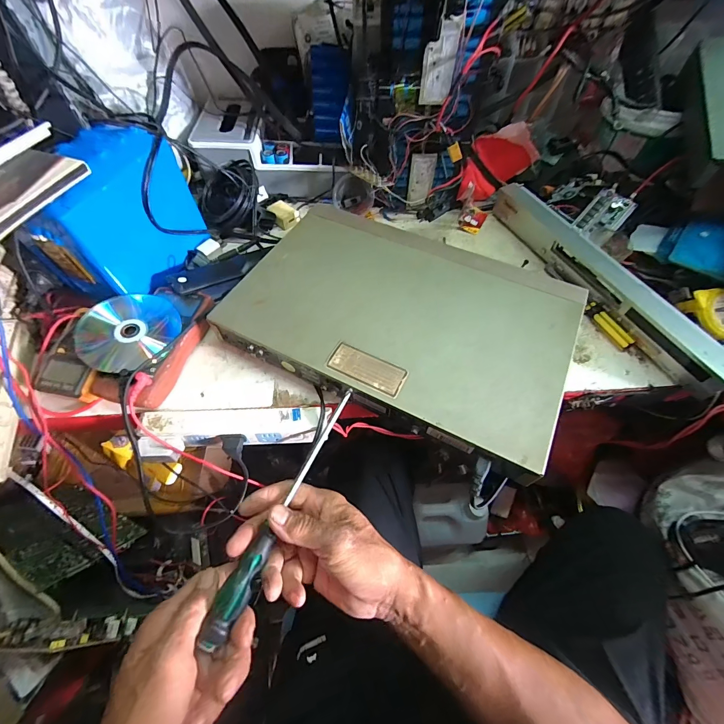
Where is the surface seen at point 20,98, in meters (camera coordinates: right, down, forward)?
(-0.464, -0.358, 0.465)

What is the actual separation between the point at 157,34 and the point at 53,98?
0.629 feet

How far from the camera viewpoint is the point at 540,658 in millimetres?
300

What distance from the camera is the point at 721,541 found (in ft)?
1.523

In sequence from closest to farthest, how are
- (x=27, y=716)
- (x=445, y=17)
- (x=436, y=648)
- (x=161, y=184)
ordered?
(x=436, y=648)
(x=445, y=17)
(x=161, y=184)
(x=27, y=716)

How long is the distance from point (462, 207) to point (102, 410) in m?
0.621

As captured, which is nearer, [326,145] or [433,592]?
[433,592]

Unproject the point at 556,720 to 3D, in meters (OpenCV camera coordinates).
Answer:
(0.155, 0.285, 0.272)

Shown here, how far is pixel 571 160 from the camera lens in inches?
23.62

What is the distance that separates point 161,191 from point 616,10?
73.0cm

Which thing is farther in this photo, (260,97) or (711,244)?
(260,97)

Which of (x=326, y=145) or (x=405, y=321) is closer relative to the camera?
(x=405, y=321)

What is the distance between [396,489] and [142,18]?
33.48 inches

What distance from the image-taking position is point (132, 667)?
238mm

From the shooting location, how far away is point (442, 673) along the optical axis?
29.9 centimetres

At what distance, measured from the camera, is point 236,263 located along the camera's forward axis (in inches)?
19.97

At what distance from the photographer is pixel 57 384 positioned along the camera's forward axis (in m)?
0.394

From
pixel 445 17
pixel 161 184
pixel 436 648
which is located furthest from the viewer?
pixel 161 184

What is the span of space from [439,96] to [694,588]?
770 mm

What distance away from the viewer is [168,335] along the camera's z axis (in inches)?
17.49

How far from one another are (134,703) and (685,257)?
731 millimetres

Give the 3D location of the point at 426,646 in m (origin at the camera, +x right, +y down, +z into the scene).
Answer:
(0.056, 0.248, 0.299)

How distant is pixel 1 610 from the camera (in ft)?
1.553
